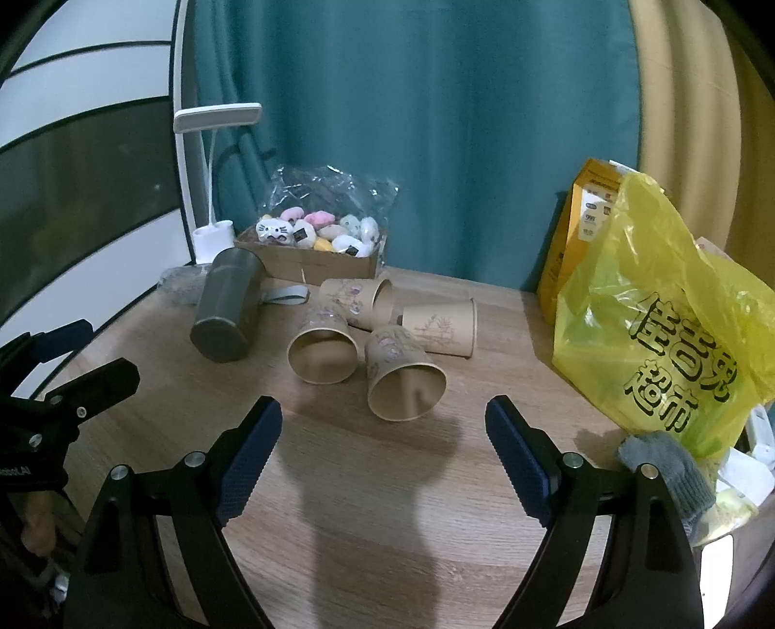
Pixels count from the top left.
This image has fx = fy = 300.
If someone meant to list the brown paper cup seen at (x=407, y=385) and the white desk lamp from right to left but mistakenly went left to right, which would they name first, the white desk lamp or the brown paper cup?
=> the white desk lamp
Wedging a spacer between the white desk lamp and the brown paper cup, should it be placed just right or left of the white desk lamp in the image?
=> right
